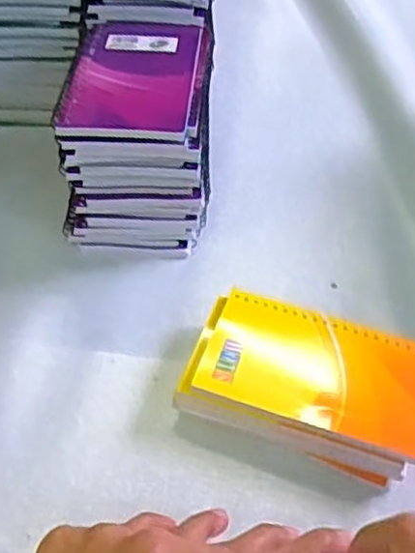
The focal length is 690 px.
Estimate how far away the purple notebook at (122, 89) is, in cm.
47.2
